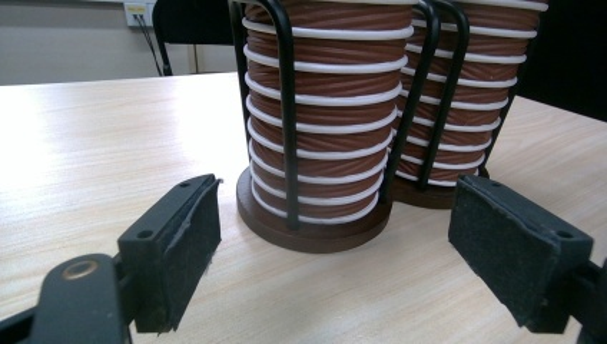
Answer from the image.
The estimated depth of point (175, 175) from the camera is 24 cm.
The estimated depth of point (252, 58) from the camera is 15 cm.
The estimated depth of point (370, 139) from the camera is 16 cm.
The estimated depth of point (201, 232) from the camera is 8 cm.
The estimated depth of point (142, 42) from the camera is 129 cm.
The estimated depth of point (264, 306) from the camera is 15 cm.
